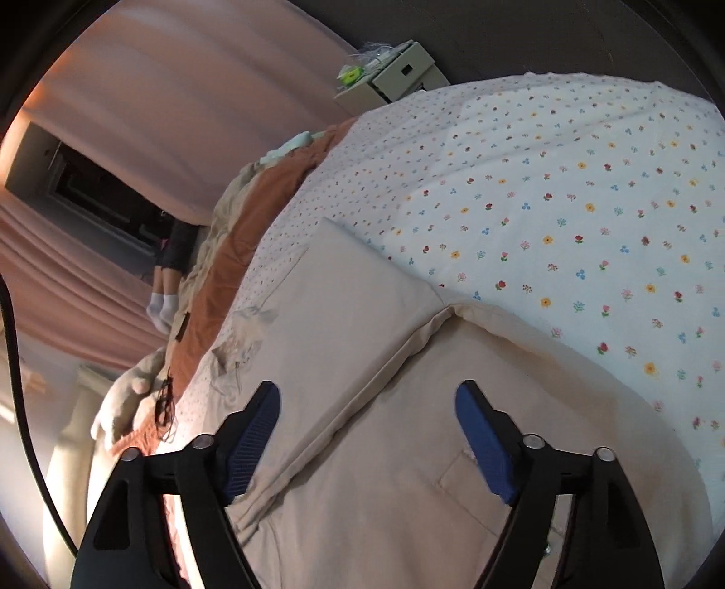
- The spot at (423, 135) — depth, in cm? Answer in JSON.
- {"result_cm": 34.0}
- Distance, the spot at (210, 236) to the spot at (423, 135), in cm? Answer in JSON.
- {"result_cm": 102.4}
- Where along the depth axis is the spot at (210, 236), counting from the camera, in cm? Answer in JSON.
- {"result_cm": 103.2}
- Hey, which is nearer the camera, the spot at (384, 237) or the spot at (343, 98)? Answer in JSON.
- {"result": "spot at (384, 237)"}
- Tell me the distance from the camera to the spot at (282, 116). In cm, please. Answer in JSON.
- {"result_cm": 117.1}
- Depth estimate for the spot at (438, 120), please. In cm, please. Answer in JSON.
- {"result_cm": 33.9}
